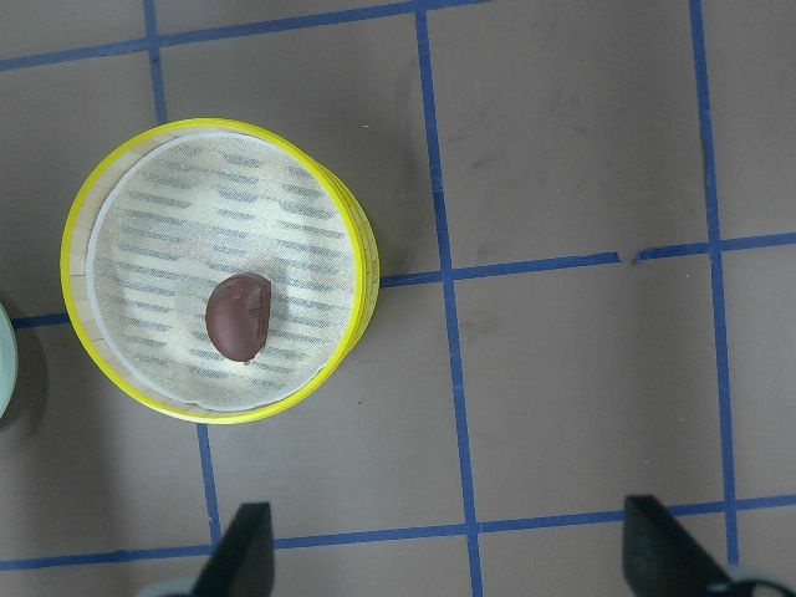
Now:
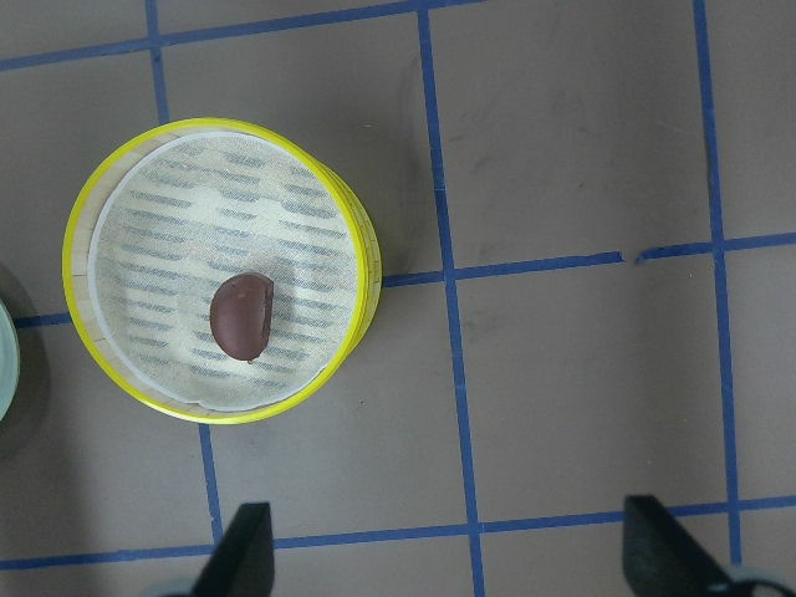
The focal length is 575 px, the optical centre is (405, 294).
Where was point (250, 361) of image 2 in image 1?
[247, 362]
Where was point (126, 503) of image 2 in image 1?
[124, 503]
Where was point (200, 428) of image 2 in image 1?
[198, 428]
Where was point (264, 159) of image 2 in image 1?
[262, 160]
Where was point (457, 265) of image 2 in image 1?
[455, 265]
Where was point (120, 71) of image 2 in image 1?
[118, 72]
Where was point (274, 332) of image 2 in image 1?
[272, 332]
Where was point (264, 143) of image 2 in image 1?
[262, 144]
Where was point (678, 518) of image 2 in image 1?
[677, 517]
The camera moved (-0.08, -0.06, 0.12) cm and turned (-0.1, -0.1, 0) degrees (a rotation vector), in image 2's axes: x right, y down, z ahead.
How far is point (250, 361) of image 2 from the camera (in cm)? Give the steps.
In image 1: (247, 362)
Lens distortion: small
Corrected for the turn = (247, 362) rotated by (0.1, 0.1, 0) degrees = (248, 361)
Disparity in x = 248 - 250 = -2 px, too small to triangulate
Depth: about 43.2 cm
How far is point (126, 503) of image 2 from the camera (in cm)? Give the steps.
In image 1: (124, 503)
Lens distortion: small
Corrected for the turn = (124, 503) rotated by (0.1, 0.1, 0) degrees = (125, 502)
Disparity in x = 125 - 126 = -1 px, too small to triangulate
Depth: about 55.6 cm
